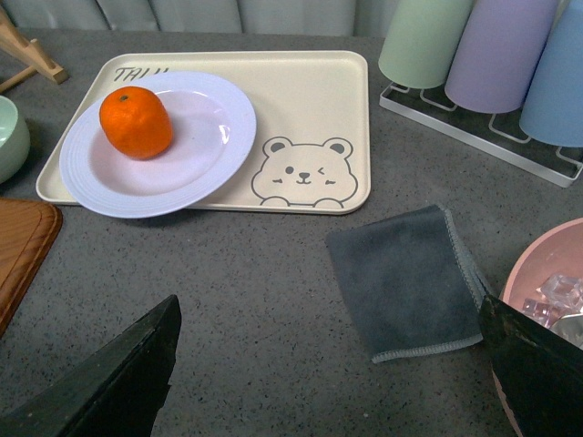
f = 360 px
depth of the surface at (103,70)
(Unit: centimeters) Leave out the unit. 52.0
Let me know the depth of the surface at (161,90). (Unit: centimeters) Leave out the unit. 45.2
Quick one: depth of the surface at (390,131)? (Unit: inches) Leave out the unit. 16.8
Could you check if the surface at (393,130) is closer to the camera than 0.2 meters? No
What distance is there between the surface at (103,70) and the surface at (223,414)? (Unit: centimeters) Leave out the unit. 49.3
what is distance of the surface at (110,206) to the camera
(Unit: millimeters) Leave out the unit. 353
